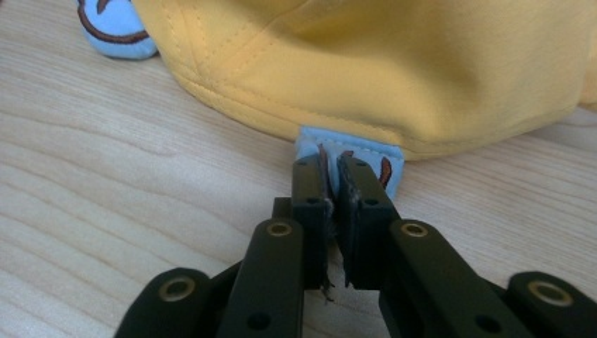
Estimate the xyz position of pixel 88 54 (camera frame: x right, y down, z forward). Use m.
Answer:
(-0.098, -0.053, 0.142)

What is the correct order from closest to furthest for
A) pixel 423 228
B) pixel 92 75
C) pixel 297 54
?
pixel 423 228 → pixel 297 54 → pixel 92 75

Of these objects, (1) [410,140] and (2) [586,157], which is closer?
(1) [410,140]

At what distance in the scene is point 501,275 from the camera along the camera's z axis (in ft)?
0.370

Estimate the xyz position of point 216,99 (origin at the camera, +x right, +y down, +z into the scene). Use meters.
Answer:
(-0.034, -0.029, 0.129)

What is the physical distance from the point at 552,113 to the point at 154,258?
0.505 feet

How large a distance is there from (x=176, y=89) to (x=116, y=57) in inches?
1.38

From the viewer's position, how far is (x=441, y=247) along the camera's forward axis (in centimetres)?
6.5

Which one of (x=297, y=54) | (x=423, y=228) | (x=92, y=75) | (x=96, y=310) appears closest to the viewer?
(x=423, y=228)

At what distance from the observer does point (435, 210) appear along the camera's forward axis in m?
0.123

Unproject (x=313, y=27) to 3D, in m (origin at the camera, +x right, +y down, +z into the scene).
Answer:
(0.005, -0.050, 0.108)

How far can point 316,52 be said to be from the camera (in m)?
0.113

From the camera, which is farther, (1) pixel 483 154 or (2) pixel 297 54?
(1) pixel 483 154

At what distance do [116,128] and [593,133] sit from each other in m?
0.225

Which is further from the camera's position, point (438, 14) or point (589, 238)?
point (589, 238)

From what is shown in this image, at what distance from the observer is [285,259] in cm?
6.2

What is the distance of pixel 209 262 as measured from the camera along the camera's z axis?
104mm

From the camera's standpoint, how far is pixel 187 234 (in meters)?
0.108

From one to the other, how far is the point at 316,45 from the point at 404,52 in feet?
0.105

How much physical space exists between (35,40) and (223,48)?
9.6 centimetres

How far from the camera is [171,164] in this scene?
4.73 inches

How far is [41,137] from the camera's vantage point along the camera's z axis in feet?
0.391
